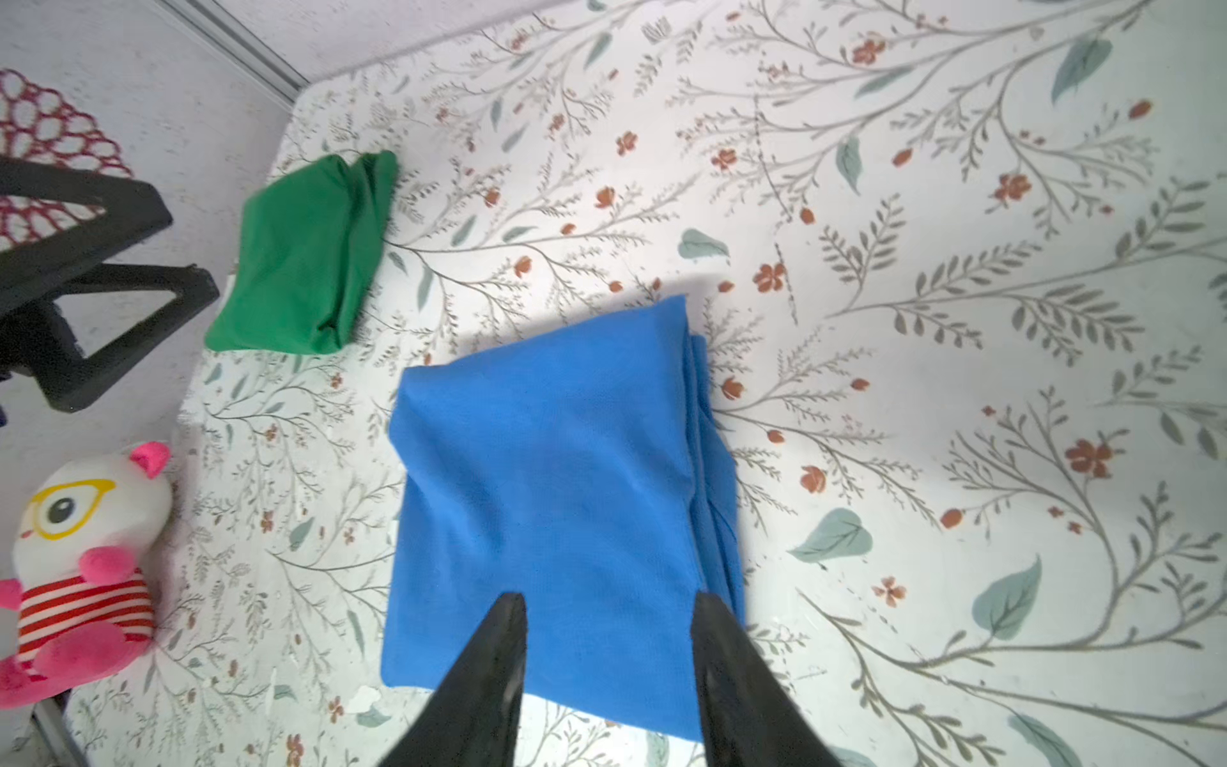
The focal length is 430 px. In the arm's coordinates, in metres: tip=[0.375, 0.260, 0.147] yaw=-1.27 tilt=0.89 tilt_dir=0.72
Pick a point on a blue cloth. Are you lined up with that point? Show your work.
Blue cloth: at (572, 483)
Going straight down, the gripper lands at: (719, 570)
Gap right in the image ≈ -0.073 m
Gap up in the image ≈ 0.038 m
Image right, in the arm's axes = (cos(yaw), sin(yaw)) = (cos(-1.27), sin(-1.27)) = (0.296, -0.955)
Image up, in the arm's axes = (-sin(yaw), cos(yaw)) = (0.955, 0.296)
Move = gap right · image right + gap up · image up = -0.073 · (0.296, -0.955) + 0.038 · (0.955, 0.296) = (0.015, 0.081) m
Target = tip + move = (0.375, 0.260) + (0.015, 0.081) = (0.390, 0.341) m
Distance to move = √(0.015² + 0.081²) = 0.082 m
Lined up (within 0.02 m)? 0.082 ≥ 0.02, so no
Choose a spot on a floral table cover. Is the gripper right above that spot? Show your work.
Floral table cover: at (922, 190)
Going straight down, the gripper lands at: (719, 570)
Gap right in the image ≈ 0.109 m
Gap up in the image ≈ 0.164 m
Image right, in the arm's axes = (cos(yaw), sin(yaw)) = (cos(-1.27), sin(-1.27)) = (0.296, -0.955)
Image up, in the arm's axes = (-sin(yaw), cos(yaw)) = (0.955, 0.296)
Move = gap right · image right + gap up · image up = 0.109 · (0.296, -0.955) + 0.164 · (0.955, 0.296) = (0.189, -0.056) m
Target = tip + move = (0.375, 0.260) + (0.189, -0.056) = (0.564, 0.204) m
Distance to move = √(0.189² + (-0.056)²) = 0.197 m
Lined up (within 0.02 m)? 0.197 ≥ 0.02, so no
